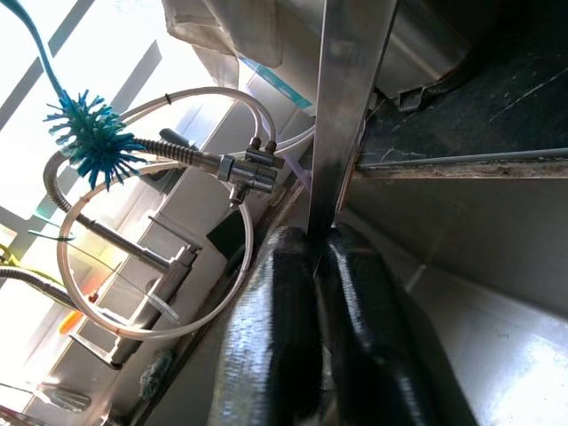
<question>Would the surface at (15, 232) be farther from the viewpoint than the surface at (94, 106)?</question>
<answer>yep</answer>
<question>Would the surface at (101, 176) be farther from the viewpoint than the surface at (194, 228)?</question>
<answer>nope</answer>
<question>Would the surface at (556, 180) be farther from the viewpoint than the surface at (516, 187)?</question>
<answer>nope</answer>
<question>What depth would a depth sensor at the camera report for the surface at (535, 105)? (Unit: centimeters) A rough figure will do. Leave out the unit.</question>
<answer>17</answer>
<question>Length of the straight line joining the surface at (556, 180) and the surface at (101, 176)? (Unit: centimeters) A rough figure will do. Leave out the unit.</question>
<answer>43</answer>
